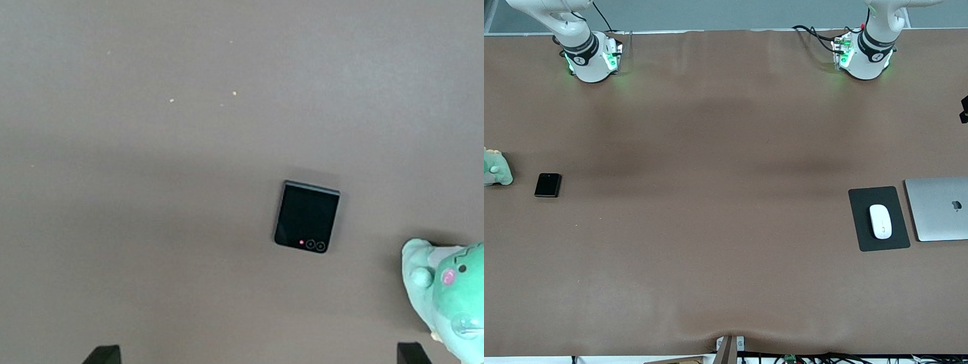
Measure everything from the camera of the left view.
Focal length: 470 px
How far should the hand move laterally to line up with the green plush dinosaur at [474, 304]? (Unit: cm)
Right by 18.7 cm.
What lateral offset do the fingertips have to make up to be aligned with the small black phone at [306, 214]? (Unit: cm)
Right by 3.5 cm.
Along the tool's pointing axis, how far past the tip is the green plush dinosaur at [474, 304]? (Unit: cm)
About 26.4 cm.
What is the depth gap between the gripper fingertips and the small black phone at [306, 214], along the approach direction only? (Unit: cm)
About 42.7 cm.
